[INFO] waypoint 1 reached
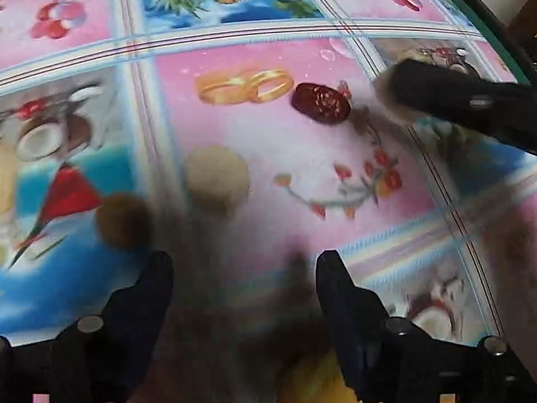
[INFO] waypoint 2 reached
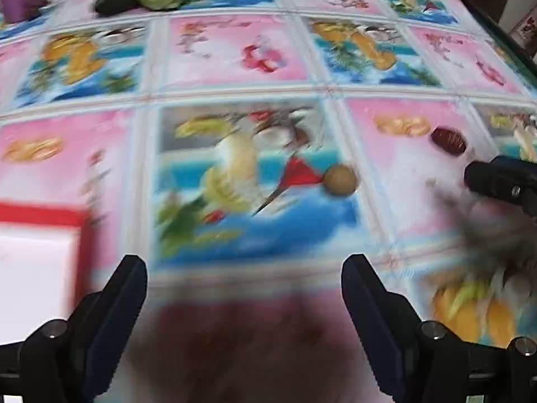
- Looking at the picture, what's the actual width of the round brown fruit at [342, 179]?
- 0.8 in.
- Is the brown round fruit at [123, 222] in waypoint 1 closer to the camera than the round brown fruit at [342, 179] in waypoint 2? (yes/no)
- Yes.
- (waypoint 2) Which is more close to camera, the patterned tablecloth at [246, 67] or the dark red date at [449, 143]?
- The dark red date.
